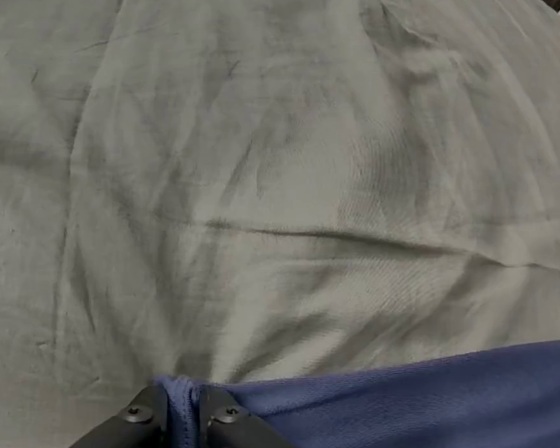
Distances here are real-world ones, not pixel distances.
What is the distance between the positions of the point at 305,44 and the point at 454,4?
302 millimetres

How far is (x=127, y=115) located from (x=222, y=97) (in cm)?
4.5

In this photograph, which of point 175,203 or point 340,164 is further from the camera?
point 340,164

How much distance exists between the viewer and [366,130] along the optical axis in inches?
7.22

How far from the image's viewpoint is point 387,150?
183 mm

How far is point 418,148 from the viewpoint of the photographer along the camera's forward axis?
195 mm

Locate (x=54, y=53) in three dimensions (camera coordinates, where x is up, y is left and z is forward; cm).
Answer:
(8.5, 10.3, 14.1)

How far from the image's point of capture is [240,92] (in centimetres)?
16.5

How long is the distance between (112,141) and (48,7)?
0.113 m

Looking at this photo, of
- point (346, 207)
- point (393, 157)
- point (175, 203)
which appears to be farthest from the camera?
point (393, 157)

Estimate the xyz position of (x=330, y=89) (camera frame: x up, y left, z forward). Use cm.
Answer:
(7.1, -2.9, 18.9)

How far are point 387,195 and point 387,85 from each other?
8.5 cm

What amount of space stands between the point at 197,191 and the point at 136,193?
23 mm

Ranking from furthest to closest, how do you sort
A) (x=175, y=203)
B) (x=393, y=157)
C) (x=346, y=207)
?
(x=393, y=157) → (x=346, y=207) → (x=175, y=203)

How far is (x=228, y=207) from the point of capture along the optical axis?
135 millimetres

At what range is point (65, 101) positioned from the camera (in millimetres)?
131

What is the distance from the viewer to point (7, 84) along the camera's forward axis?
0.124m

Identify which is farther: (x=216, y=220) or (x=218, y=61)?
(x=218, y=61)

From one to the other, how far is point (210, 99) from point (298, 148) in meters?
0.045

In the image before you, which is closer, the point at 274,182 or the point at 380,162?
the point at 274,182

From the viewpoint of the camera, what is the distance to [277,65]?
0.184 meters

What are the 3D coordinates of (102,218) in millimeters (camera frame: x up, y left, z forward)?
(2, 60, 115)

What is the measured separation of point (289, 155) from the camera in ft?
0.516
